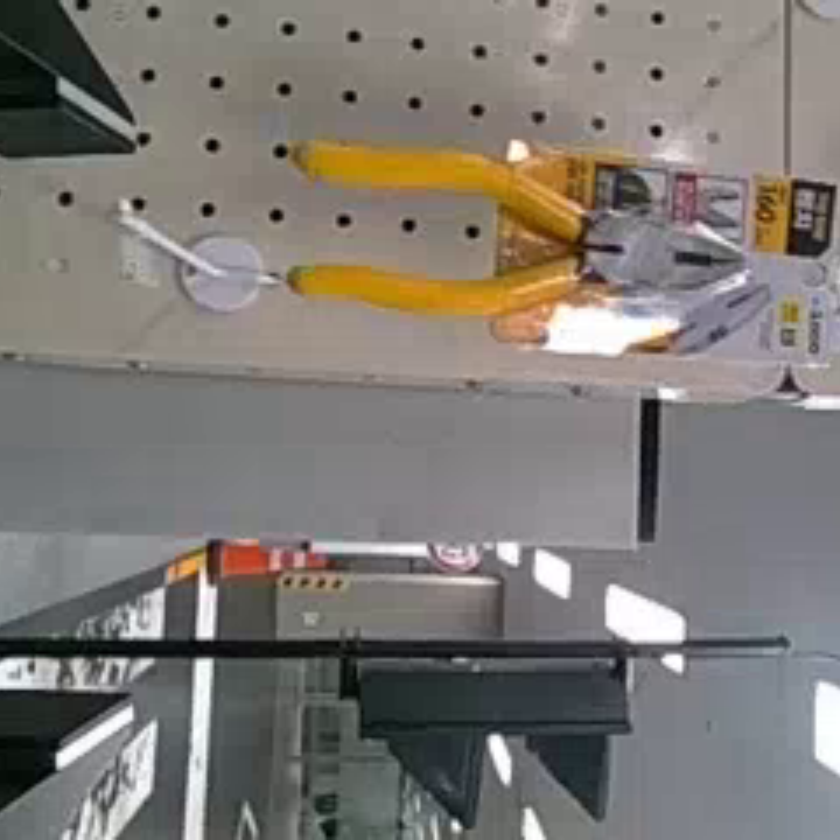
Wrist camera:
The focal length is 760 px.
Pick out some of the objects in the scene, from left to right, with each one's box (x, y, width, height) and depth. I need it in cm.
1. white round security tag: [178, 238, 88, 77], 32.5 cm
2. yellow handled pliers: [287, 140, 455, 175], 26.3 cm

